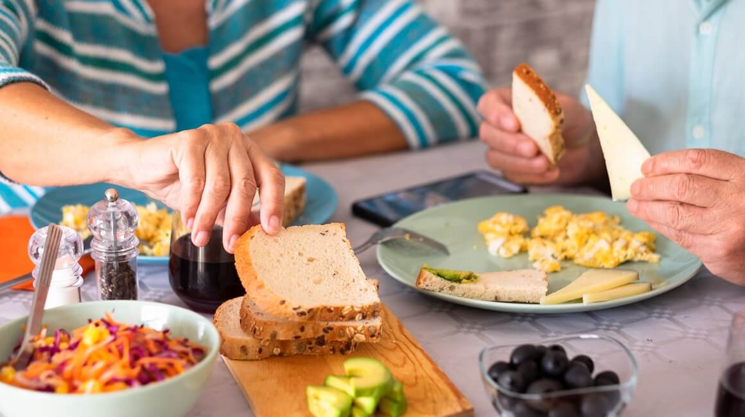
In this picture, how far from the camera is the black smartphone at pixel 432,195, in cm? 109.5 cm.
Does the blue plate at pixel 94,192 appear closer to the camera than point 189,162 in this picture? Nope.
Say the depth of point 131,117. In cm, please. 127.1 cm.
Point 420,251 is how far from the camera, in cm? 95.1 cm.
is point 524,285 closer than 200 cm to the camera Yep.
